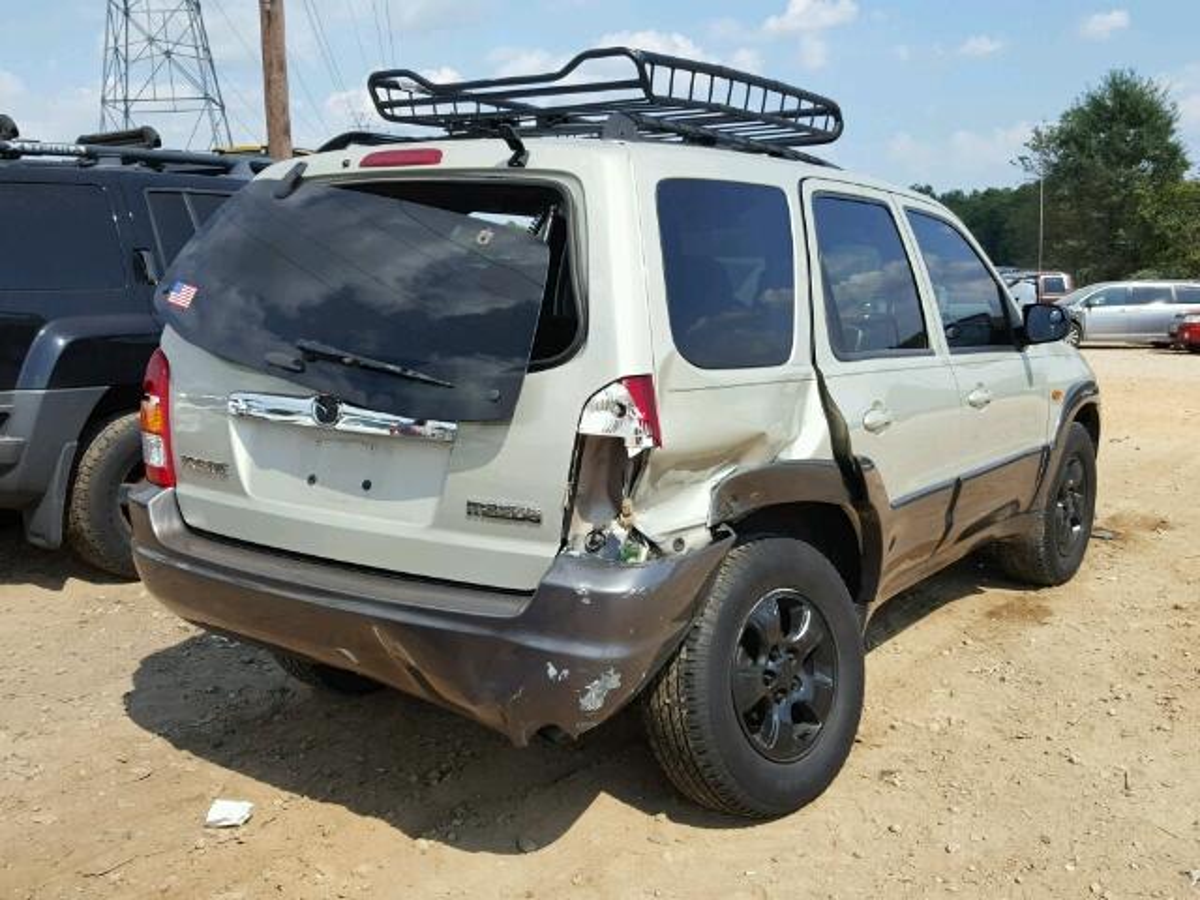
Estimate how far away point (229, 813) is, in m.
3.404
